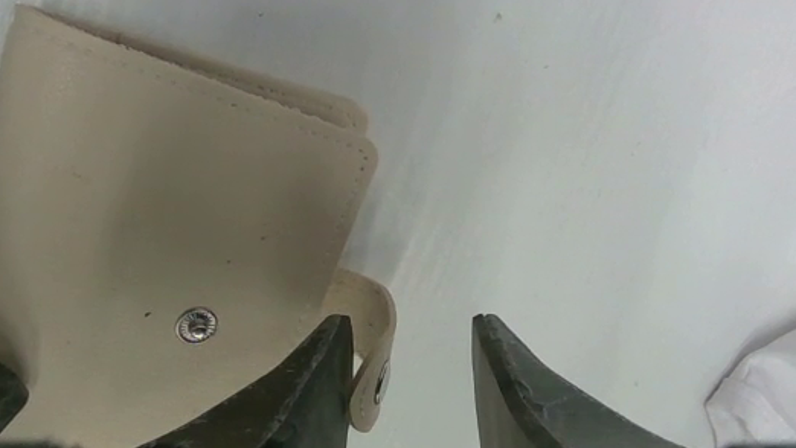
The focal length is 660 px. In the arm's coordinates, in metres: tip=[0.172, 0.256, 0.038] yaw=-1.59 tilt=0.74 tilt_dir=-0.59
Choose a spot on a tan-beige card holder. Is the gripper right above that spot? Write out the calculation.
Tan-beige card holder: pixel (171, 177)
Going straight down, the gripper lands at: (378, 300)
Offset right in the image ≈ -0.047 m
Offset up in the image ≈ 0.036 m
Image right, in the arm's axes = (cos(yaw), sin(yaw)) = (cos(-1.59), sin(-1.59)) = (-0.019, -1.000)
Image up, in the arm's axes = (-sin(yaw), cos(yaw)) = (1.000, -0.019)
Move = offset right * image right + offset up * image up = -0.047 * (-0.019, -1.000) + 0.036 * (1.000, -0.019) = (0.037, 0.046) m
Goal = tip + move = (0.172, 0.256) + (0.037, 0.046) = (0.209, 0.302) m
Distance to move = sqrt(0.037^2 + 0.046^2) = 0.059 m
Lined up (within 0.02 m)? 0.059 >= 0.02, so no
